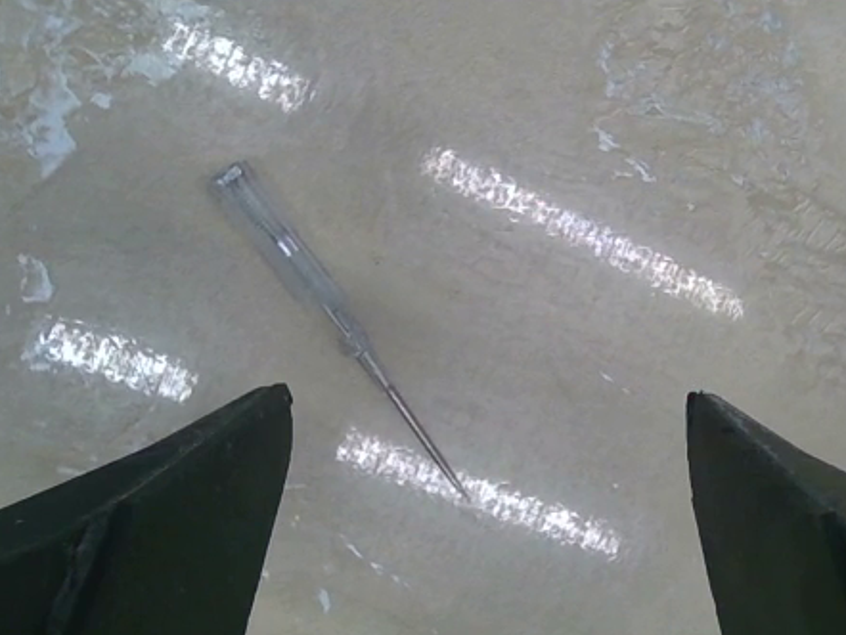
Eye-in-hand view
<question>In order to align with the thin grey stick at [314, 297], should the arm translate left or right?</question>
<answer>Left</answer>
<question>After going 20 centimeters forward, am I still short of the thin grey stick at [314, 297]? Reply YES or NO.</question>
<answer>NO</answer>
